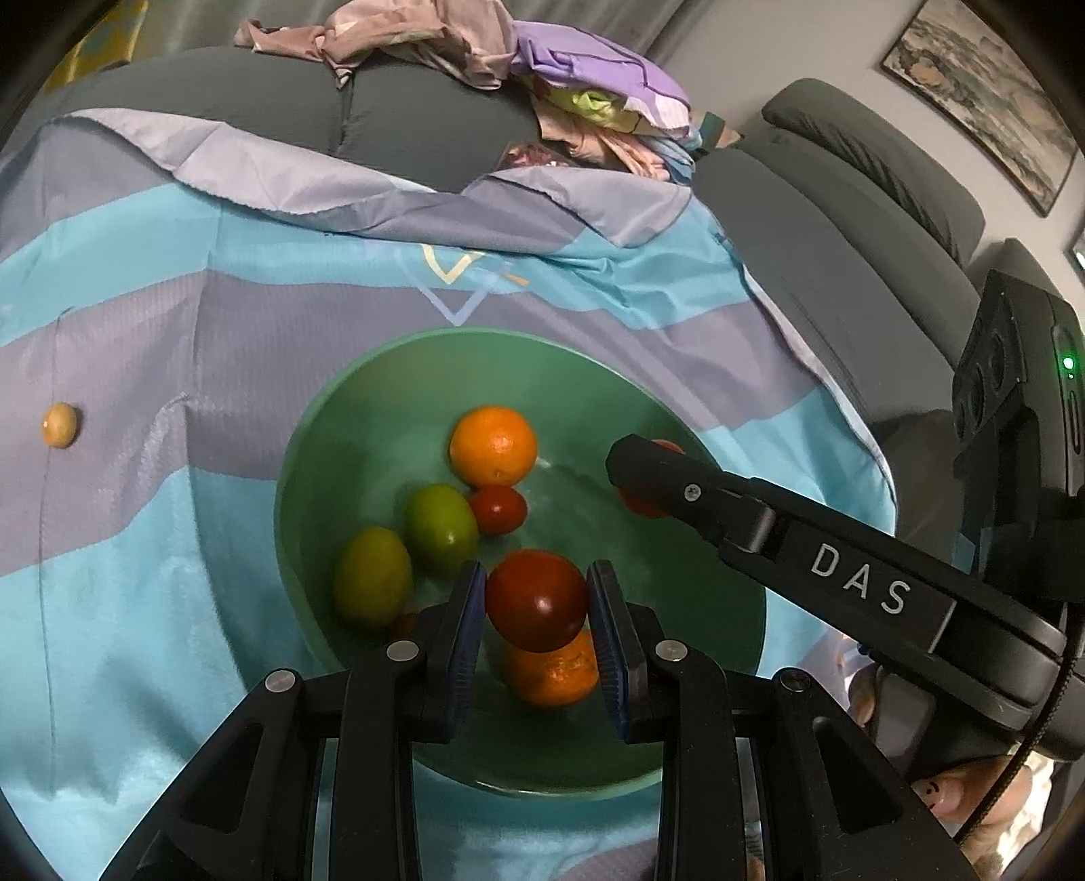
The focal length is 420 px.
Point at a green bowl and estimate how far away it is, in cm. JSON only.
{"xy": [325, 434], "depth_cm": 13.8}
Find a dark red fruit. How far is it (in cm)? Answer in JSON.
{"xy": [535, 597], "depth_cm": 11.3}
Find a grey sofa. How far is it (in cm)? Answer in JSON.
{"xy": [847, 224], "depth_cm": 50.8}
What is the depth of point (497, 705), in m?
0.159
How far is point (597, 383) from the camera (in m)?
0.225
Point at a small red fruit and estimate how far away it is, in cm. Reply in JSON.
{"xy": [498, 509], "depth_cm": 20.6}
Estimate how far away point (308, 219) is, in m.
0.289
